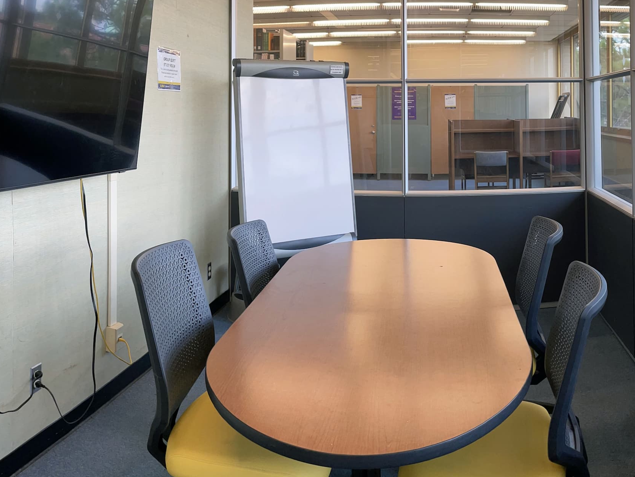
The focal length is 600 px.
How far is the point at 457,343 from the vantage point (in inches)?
70.0

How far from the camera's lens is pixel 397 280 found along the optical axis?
98.1 inches

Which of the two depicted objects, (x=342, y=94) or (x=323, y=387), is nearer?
(x=323, y=387)

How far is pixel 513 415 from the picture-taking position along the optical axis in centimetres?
190

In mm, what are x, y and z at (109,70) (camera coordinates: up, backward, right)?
(765, -2685, -948)

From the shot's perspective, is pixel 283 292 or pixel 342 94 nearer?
pixel 283 292

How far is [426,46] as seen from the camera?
461cm

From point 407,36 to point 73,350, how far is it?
327 centimetres

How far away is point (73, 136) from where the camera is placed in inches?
99.4

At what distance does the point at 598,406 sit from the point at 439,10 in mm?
3038

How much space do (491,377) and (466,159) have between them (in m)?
3.40

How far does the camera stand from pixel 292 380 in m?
1.54

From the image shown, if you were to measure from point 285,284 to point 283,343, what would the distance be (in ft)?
2.15

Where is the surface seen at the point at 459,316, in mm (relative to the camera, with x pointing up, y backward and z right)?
(-255, -2012, 463)

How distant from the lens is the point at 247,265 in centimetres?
261

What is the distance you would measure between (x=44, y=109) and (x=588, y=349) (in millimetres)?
3307

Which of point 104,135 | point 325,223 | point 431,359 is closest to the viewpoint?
point 431,359

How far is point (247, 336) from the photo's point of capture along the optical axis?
1.85 metres

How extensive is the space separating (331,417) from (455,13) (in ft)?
13.2

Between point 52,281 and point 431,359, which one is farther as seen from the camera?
point 52,281

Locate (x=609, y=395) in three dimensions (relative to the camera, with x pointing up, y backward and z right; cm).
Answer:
(-80, -317, 148)

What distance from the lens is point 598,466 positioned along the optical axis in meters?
2.52

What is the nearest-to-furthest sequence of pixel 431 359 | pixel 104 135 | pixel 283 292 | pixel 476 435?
pixel 476 435 < pixel 431 359 < pixel 283 292 < pixel 104 135
